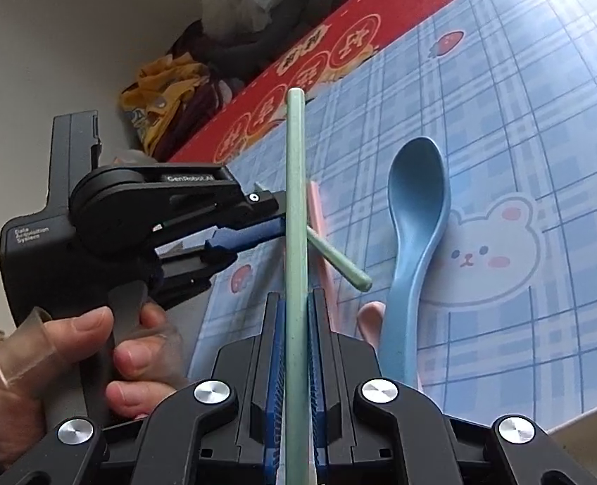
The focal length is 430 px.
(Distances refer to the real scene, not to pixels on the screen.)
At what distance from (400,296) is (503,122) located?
3.97 inches

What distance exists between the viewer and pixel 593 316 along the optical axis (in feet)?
0.375

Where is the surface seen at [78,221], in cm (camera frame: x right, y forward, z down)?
(-9.2, 16.6, -0.7)

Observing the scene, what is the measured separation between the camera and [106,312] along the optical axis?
6.74 inches

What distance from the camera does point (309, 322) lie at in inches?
4.42

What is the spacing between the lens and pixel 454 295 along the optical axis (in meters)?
0.166

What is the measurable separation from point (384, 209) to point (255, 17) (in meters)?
0.977

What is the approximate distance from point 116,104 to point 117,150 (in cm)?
14.8

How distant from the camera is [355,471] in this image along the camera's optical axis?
0.224ft

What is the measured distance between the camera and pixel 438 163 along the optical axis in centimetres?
18.8

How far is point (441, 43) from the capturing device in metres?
0.268

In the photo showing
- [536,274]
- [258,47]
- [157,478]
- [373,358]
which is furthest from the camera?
[258,47]

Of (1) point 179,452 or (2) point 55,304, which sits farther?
(2) point 55,304

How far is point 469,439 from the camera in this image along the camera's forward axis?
2.86 inches

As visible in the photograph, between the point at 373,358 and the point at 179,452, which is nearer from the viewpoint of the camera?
the point at 179,452

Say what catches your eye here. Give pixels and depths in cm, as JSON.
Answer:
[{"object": "blue spoon", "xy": [411, 223], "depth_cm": 18.9}]

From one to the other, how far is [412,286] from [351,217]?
0.304 ft

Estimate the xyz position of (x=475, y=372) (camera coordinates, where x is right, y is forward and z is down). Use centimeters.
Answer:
(6.2, 14.1, 4.7)
